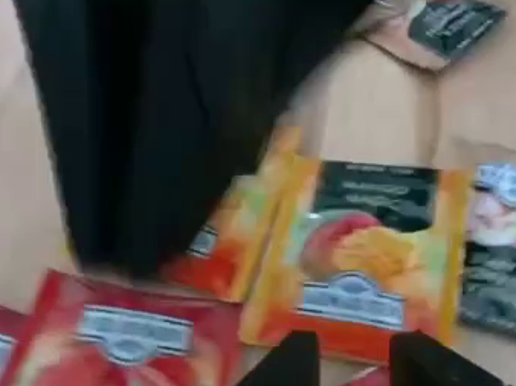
**Treating the picture as a map oriented with south at the top, which is further south: the orange-yellow tea sachet at pixel (359,276) or the red strawberry tea sachet at pixel (129,366)?**
The orange-yellow tea sachet

**If the red strawberry tea sachet at pixel (129,366) and the orange-yellow tea sachet at pixel (359,276) traded places, would the orange-yellow tea sachet at pixel (359,276) then be on the left or right of the red strawberry tea sachet at pixel (129,366) in the photo?**
Left

**Which way would a fan aimed from the red strawberry tea sachet at pixel (129,366) at the orange-yellow tea sachet at pixel (359,276) push the air, right or left as seen by the camera?**
Right

